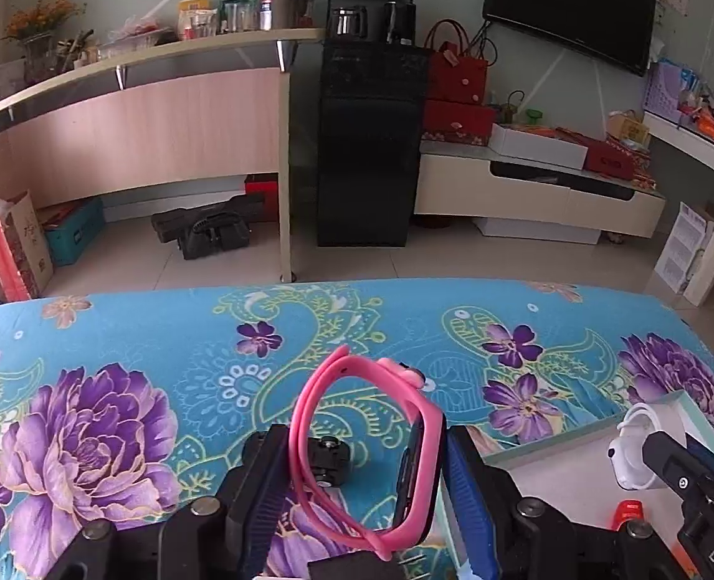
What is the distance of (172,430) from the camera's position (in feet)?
0.858

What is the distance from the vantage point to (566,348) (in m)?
0.355

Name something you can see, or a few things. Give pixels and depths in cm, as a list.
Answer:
- pink watch [366, 455]: 26.1 cm

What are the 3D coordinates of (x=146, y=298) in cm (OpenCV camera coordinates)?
(-24.0, 0.4, 39.1)

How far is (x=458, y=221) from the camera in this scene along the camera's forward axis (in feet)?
5.184

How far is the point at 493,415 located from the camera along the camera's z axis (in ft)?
0.957

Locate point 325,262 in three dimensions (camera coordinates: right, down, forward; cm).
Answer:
(-10.4, -9.1, 126.2)

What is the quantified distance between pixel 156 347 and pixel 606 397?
0.442 metres

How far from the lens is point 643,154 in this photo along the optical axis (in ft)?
4.732

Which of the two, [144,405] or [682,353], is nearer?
[144,405]

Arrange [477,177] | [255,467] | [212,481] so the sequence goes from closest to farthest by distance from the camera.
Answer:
[255,467] < [212,481] < [477,177]

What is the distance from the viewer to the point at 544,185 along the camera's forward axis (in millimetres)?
1306

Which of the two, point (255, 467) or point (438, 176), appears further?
point (438, 176)

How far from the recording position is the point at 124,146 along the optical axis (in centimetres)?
115.6

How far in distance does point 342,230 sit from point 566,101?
1.257 m

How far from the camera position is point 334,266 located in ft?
4.086

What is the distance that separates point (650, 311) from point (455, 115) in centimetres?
111.3

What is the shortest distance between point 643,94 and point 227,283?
218.7cm
